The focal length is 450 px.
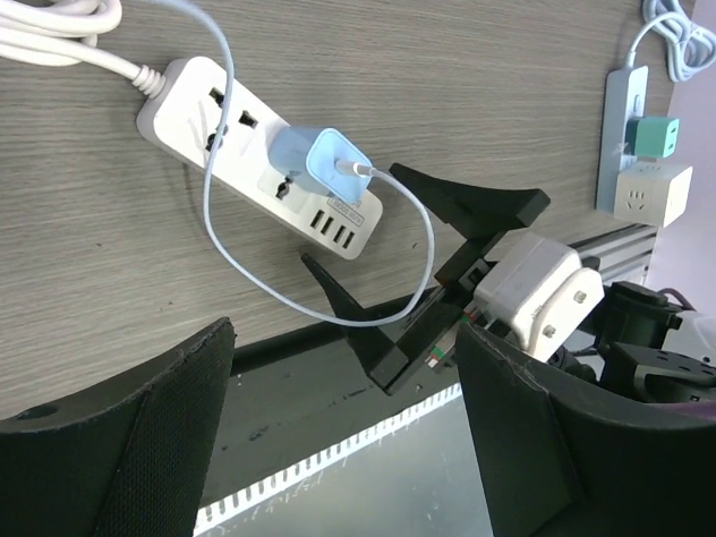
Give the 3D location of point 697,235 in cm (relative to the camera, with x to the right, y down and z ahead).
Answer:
(53.9, -5.3, 69.9)

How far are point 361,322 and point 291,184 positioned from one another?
0.093 meters

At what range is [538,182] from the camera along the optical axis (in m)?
0.484

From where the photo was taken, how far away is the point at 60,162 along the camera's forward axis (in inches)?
8.66

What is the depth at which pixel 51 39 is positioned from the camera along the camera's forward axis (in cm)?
19.1

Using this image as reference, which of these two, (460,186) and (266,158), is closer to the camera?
(266,158)

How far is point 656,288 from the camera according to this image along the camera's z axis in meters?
0.769

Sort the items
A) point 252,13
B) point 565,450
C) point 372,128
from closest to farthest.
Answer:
1. point 565,450
2. point 252,13
3. point 372,128

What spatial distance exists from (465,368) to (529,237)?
0.305ft

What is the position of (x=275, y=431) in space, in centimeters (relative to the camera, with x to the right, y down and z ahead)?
(-6.6, 13.0, 35.5)

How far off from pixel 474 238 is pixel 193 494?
0.798 ft

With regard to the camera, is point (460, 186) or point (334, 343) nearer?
point (460, 186)

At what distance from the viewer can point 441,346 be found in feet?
0.775

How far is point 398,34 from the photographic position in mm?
319

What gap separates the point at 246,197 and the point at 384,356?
0.393 feet

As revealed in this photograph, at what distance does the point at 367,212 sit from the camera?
12.22 inches

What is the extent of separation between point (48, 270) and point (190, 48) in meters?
0.141

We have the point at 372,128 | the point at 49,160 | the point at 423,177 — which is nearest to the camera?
the point at 49,160

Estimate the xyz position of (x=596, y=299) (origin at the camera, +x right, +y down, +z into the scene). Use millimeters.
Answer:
(105, 14, 194)

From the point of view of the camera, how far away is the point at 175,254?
0.268m

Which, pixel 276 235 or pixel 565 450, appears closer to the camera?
pixel 565 450

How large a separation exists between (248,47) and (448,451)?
0.472 metres

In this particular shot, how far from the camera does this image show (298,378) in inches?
13.95
